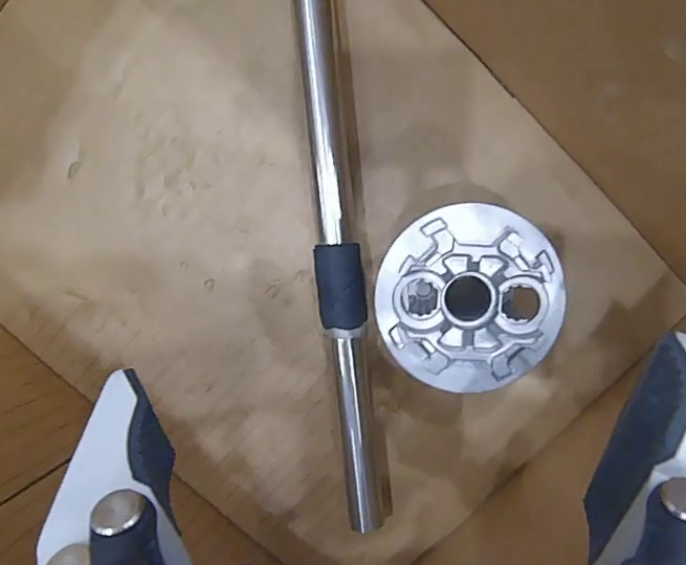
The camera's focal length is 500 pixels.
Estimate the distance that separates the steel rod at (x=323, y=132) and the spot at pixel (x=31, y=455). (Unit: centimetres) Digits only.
16.2
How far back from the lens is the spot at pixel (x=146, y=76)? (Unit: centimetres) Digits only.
21.9
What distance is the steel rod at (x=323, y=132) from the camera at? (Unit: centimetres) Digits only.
19.4
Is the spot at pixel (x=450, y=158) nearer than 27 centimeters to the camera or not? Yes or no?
Yes.
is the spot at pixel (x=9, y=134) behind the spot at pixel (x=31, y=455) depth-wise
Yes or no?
Yes.
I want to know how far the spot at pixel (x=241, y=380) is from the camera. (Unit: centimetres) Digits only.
22.8
